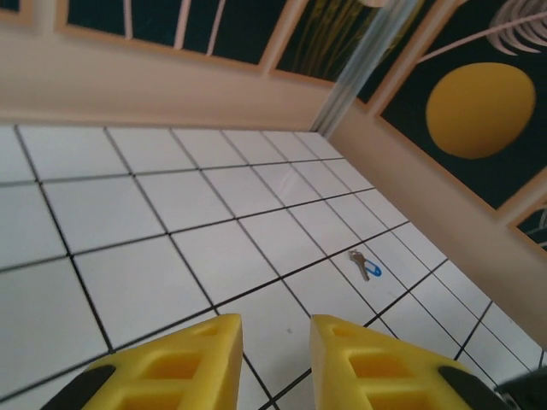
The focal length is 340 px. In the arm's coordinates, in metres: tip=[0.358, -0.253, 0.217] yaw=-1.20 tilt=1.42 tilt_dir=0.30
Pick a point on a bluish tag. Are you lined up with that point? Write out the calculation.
Bluish tag: pixel (368, 265)
Where the gripper would land if it went straight down: below the image
Gap right in the image ≈ 0.255 m
Gap up in the image ≈ 0.304 m
Image right, in the arm's axes = (cos(yaw), sin(yaw)) = (cos(-1.20), sin(-1.20)) = (0.362, -0.932)
Image up, in the arm's axes = (-sin(yaw), cos(yaw)) = (0.932, 0.362)
Move = gap right × image right + gap up × image up = 0.255 × (0.362, -0.932) + 0.304 × (0.932, 0.362) = (0.376, -0.128) m
Target = tip + move = (0.358, -0.253) + (0.376, -0.128) = (0.734, -0.381) m
Length of the move = √(0.376² + (-0.128)²) = 0.397 m
Lined up (within 0.02 m)? 0.397 ≥ 0.02, so no
